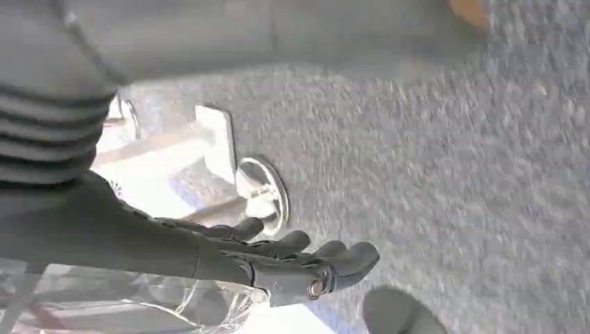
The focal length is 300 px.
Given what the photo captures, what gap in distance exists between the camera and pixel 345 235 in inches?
34.56

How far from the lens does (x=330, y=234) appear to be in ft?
3.026
